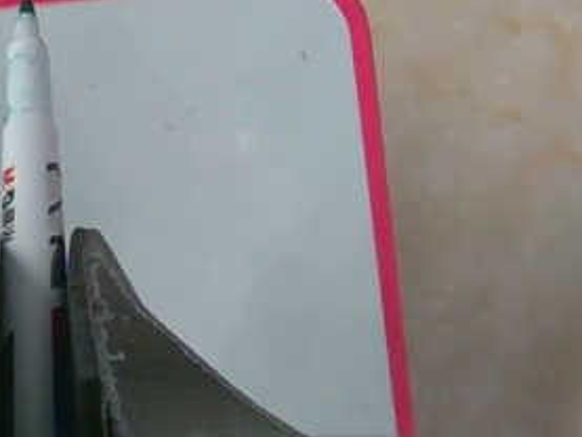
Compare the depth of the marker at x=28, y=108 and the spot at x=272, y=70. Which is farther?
The spot at x=272, y=70

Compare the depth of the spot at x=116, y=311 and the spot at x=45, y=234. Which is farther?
The spot at x=45, y=234

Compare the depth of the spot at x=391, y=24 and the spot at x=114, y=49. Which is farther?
The spot at x=391, y=24

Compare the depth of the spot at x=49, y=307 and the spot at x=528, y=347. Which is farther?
The spot at x=528, y=347

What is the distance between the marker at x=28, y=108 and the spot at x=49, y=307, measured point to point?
1.8 inches

